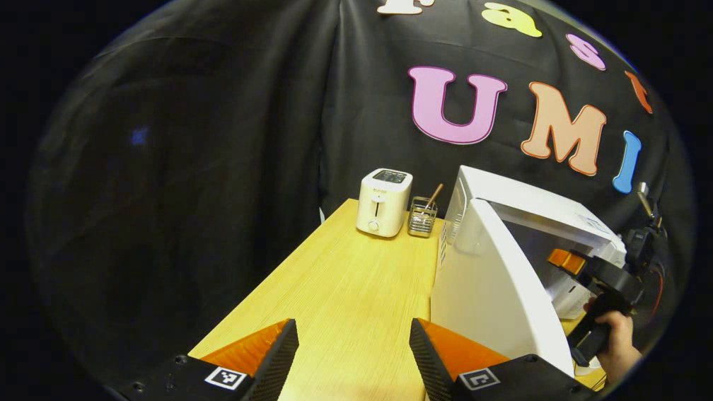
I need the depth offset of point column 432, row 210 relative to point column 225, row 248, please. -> 18.3 cm behind.
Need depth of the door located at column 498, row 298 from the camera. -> That's 16.5 cm.
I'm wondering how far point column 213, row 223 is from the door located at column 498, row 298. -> Estimated: 56.8 cm.
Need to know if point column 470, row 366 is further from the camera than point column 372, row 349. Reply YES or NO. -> NO
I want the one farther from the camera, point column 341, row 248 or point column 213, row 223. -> Point column 341, row 248.
